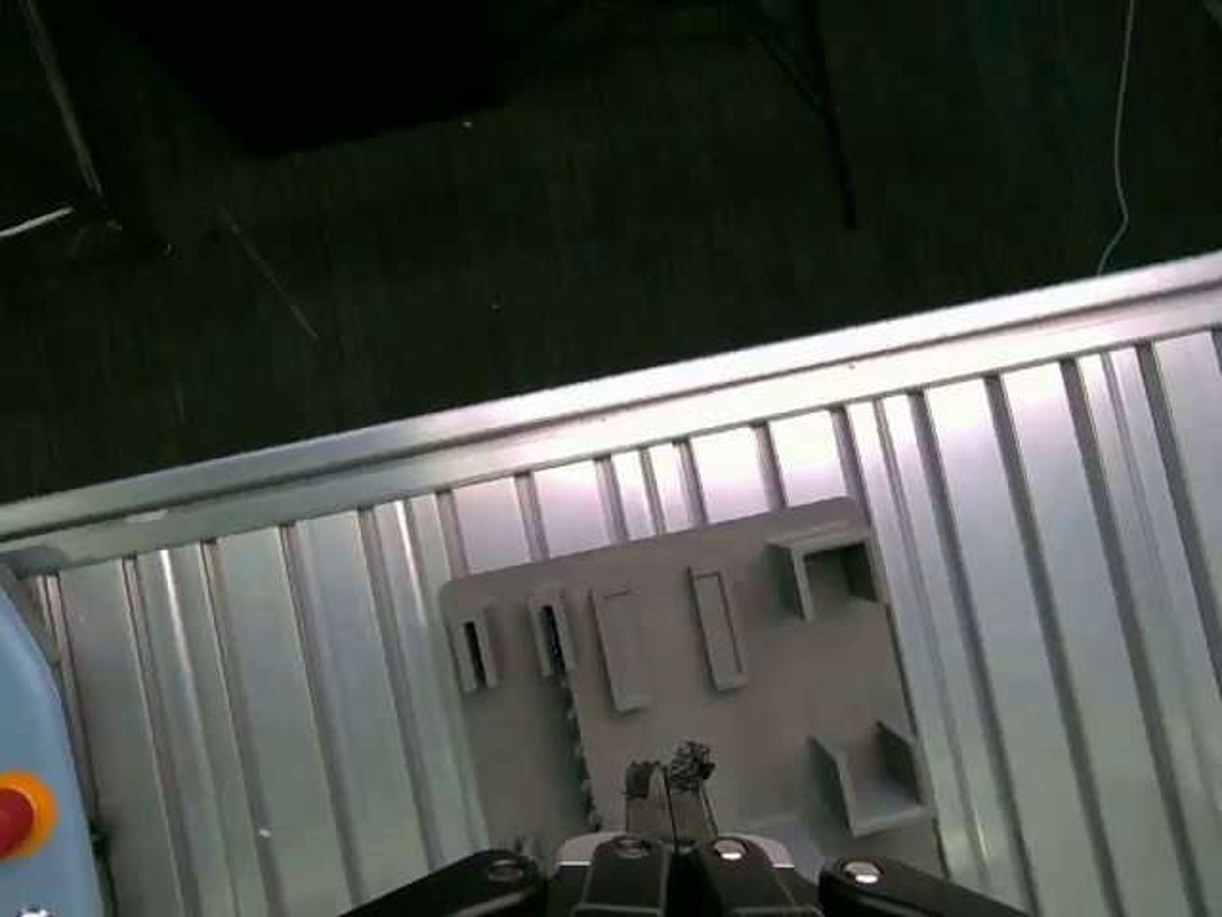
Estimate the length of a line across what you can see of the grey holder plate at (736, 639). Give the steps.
Real span ≈ 20.7 cm
Edges: (478, 769), (900, 682)
Apparent span = √((900 − 478)² + (769 − 682)²) = 431 px
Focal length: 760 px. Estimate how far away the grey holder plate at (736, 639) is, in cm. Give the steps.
Distance from the camera = focal length × real span / apparent span = 760 × 20.7 / 431 = 36.5 cm
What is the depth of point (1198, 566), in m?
0.372
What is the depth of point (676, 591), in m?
0.362
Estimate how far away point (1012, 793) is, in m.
0.366
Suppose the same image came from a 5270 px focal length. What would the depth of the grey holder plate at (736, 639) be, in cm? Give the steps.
Distance from the camera = focal length × real span / apparent span = 5270 × 20.7 / 431 = 253.1 cm
